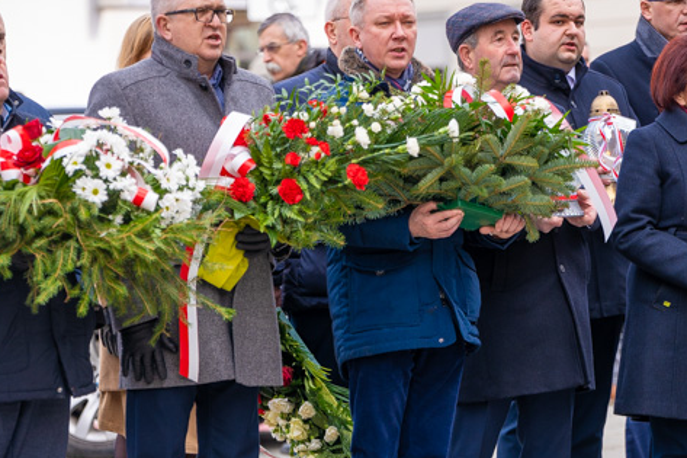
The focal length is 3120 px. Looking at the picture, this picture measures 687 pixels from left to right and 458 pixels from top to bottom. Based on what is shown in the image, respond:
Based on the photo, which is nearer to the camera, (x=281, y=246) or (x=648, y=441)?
(x=281, y=246)

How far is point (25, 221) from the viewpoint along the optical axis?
30.5 ft

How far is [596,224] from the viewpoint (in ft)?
43.3

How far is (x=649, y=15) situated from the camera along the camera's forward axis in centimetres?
1470

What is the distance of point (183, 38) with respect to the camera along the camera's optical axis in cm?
1093

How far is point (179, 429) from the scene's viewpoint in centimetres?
1072

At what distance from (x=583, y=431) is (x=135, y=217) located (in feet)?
15.5

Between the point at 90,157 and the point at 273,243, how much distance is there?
37.4 inches

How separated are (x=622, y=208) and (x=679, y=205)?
22cm

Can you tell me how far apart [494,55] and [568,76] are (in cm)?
120

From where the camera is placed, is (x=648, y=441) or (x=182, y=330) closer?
(x=182, y=330)

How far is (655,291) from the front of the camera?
1210cm

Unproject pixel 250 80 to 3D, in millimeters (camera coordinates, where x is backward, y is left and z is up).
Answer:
(-11312, 336, 536)

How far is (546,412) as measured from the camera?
12170 mm

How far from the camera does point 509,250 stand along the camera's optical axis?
40.1 feet

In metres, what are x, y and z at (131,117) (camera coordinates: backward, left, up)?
(-10.67, 0.72, 0.38)

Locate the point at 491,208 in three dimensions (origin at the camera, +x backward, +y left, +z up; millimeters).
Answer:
(-10926, -519, 71)

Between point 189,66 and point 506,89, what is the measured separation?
1.43 meters

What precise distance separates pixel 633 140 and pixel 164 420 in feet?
8.00

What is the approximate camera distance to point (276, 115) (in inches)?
413

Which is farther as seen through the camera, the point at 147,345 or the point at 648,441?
the point at 648,441
